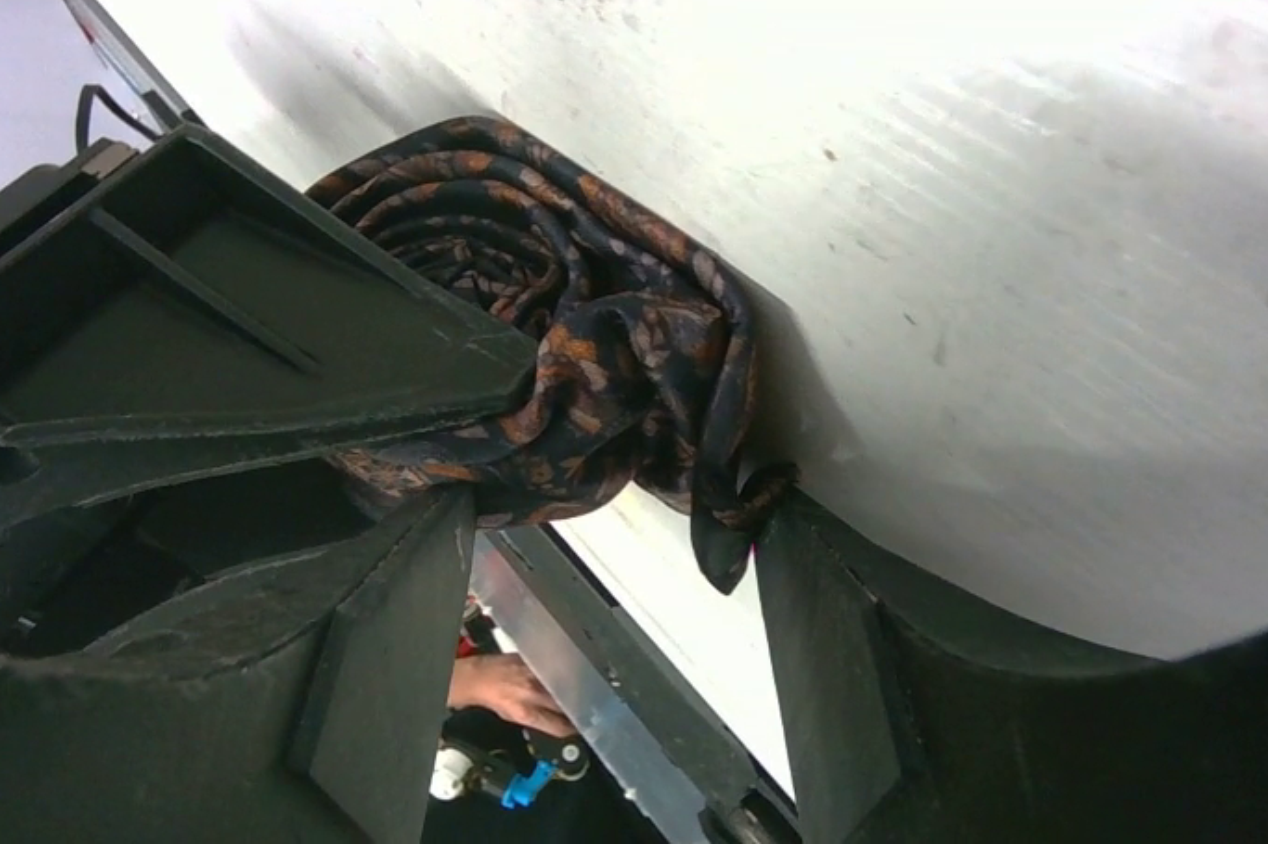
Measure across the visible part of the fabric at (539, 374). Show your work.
Physical size ≈ 6.6 cm
Endpoints: (501, 525), (590, 174)
Size in the image = √((590 − 501)² + (525 − 174)²) = 362 px
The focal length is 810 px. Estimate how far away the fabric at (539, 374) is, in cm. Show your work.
Depth = focal length × physical size ÷ size in the image = 810 × 6.6 ÷ 362 = 14.8 cm
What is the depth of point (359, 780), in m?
0.087
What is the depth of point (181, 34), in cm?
37.4
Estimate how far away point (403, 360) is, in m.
0.133
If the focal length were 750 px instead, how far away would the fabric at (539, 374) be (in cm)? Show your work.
Depth = focal length × physical size ÷ size in the image = 750 × 6.6 ÷ 362 = 13.7 cm
